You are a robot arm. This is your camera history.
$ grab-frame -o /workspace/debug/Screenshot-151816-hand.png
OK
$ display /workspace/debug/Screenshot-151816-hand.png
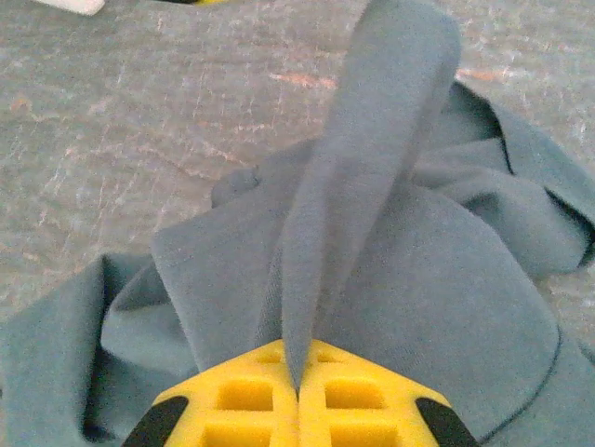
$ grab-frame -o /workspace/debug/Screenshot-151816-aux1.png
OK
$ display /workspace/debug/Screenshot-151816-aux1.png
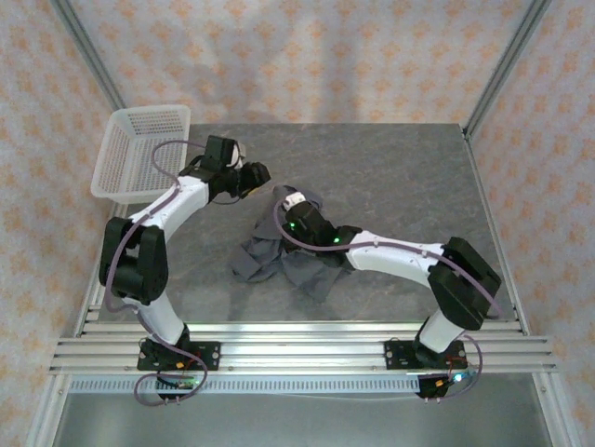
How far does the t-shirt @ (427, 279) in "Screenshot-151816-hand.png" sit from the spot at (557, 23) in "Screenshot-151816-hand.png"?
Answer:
About 27.6 centimeters.
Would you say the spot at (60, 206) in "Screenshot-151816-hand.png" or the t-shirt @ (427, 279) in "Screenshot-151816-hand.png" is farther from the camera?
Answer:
The spot at (60, 206) in "Screenshot-151816-hand.png".
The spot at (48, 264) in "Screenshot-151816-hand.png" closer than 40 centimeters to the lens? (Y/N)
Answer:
Y.
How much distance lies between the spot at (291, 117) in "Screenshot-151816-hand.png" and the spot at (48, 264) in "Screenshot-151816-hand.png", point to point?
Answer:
About 19.7 centimeters.
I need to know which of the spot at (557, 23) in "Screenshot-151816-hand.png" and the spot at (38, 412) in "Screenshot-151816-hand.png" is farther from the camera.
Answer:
The spot at (557, 23) in "Screenshot-151816-hand.png".
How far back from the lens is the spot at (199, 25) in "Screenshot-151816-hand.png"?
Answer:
About 32.2 centimeters.
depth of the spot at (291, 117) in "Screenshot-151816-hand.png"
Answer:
About 26.9 centimeters.
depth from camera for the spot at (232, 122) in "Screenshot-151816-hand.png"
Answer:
About 27.3 centimeters.
